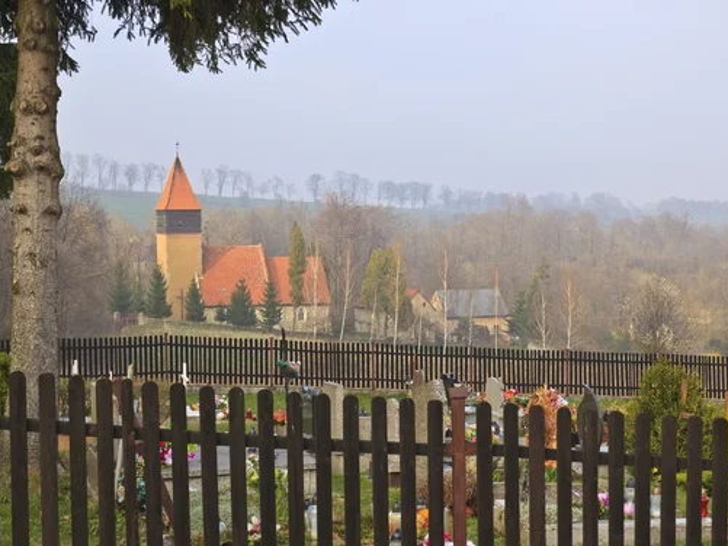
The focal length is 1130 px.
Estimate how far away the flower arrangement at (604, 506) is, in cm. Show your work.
Endpoints: (602, 492), (604, 517)
Physical size ≈ 24.4 cm
Size in pixels = √((604 - 602)² + (517 - 492)²) = 25 px
Distance = focal length · physical size / size in pixels = 1130 · 24.4 / 25 = 1102.9 cm
